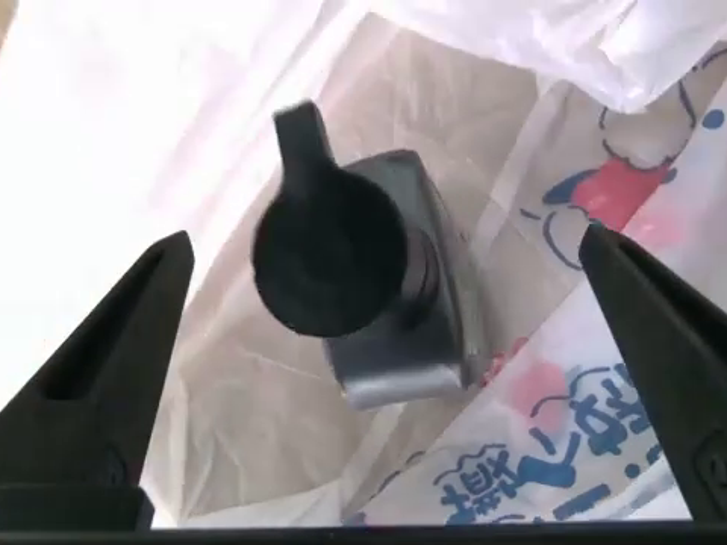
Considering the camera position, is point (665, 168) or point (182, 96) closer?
point (182, 96)

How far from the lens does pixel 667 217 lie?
17.9 centimetres

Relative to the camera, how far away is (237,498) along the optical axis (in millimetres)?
220

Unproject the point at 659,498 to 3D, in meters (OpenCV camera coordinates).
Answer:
(0.093, 0.072, 0.159)

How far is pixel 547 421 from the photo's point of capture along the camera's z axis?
0.185m

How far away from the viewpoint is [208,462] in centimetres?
22.4

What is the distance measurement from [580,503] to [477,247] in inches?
3.85

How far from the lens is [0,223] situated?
130 mm

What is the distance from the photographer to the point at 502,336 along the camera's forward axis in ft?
0.638

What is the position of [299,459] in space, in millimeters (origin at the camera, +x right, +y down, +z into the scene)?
(-28, 81, 214)

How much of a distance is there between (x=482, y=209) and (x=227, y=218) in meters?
0.100

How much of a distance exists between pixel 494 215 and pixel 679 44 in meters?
0.080

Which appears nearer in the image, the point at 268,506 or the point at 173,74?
the point at 173,74

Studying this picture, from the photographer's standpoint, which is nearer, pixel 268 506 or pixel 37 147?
pixel 37 147

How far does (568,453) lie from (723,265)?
0.269 ft

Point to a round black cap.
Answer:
[347,265]

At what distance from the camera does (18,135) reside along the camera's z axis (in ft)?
0.413

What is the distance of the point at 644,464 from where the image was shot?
168 mm
